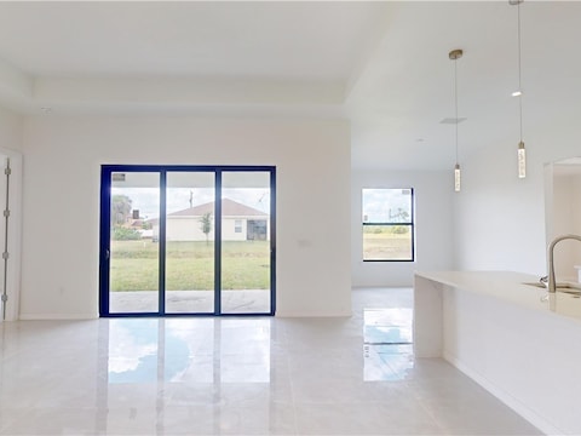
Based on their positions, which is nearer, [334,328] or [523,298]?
[523,298]

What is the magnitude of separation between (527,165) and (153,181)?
5910 millimetres

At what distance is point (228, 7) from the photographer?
309cm

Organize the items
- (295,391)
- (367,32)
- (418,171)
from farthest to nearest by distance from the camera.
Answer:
(418,171), (367,32), (295,391)

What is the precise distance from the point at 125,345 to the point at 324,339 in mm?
2189

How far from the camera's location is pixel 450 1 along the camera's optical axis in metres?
2.61

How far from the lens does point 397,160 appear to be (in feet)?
25.7

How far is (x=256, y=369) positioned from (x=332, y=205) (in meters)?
2.70

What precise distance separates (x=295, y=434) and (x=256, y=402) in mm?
482

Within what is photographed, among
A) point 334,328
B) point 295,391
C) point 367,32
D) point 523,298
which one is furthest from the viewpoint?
point 334,328

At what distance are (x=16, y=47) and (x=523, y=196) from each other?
7313mm

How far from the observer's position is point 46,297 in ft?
16.4

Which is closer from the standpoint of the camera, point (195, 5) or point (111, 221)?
point (195, 5)

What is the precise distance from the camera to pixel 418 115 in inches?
200

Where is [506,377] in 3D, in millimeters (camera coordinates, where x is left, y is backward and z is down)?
(-1580, -2700, 1166)

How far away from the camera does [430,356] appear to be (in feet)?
11.9

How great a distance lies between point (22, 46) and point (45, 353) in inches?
124

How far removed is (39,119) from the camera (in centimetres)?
506

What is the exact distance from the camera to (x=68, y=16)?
10.5ft

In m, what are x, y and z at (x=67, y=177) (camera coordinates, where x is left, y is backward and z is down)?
(3.16, -5.07, -0.57)

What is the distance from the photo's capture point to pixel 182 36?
3549 millimetres

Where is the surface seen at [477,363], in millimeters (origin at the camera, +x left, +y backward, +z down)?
(-1555, -3067, 1216)

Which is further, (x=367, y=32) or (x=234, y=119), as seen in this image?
(x=234, y=119)
